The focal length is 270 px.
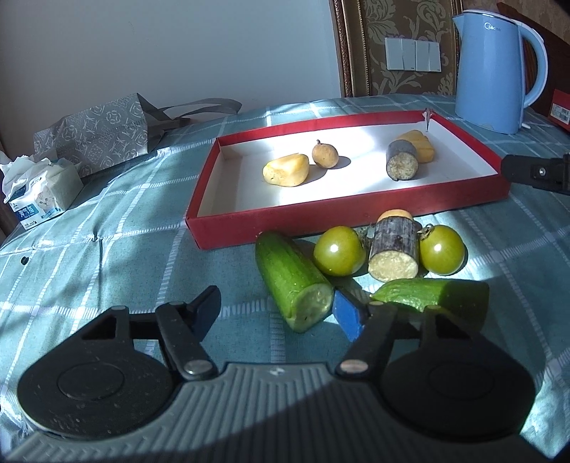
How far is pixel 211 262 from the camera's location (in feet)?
0.69

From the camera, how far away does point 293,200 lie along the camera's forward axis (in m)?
0.25

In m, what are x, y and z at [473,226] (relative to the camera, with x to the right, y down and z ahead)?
(0.174, 0.001, 0.188)

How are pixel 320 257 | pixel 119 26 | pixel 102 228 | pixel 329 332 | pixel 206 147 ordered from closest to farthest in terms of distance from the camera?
pixel 329 332 → pixel 320 257 → pixel 102 228 → pixel 206 147 → pixel 119 26

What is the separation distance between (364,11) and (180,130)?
52.5 cm

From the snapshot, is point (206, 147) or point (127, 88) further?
point (127, 88)

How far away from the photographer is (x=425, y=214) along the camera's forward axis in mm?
209

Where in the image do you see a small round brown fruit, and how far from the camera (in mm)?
[324, 154], 273 mm

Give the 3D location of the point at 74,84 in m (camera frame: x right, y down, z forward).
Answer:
(-0.630, -0.441, 0.556)

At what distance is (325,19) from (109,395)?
763mm

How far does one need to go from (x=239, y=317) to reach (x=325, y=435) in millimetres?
133

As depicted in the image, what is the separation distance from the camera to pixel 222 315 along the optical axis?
17.0 centimetres

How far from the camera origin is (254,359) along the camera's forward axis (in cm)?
14.1

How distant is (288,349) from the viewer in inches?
5.64

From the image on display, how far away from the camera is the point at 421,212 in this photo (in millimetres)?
203

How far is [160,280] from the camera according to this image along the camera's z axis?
20.0 cm

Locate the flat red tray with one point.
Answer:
(341,220)

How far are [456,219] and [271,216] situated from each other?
0.16 meters

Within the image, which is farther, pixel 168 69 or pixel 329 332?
pixel 168 69

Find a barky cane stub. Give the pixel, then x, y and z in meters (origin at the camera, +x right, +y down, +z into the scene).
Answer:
(394, 249), at (0.070, 0.014, 0.149)
